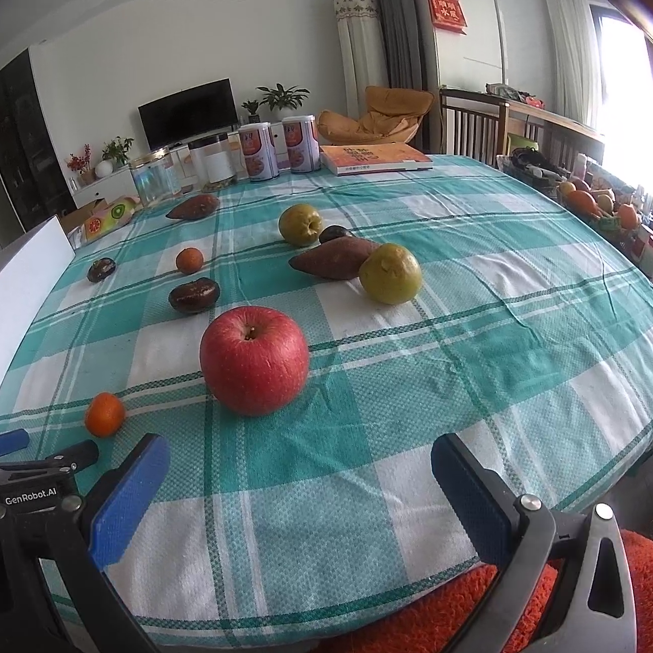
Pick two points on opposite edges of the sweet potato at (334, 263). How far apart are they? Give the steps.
Real span ≈ 3.8 cm
Edge pixels: (334, 238), (334, 279)
Span in pixels = 279 − 238 = 41 px
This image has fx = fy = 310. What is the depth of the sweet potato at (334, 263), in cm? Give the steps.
Depth = focal length × real span / span in pixels = 310 × 3.8 / 41 = 28.7 cm
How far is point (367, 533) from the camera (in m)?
0.138
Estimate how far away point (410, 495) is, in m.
0.148
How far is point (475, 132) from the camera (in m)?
1.521
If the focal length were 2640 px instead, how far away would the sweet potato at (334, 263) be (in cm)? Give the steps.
Depth = focal length × real span / span in pixels = 2640 × 3.8 / 41 = 244.7 cm
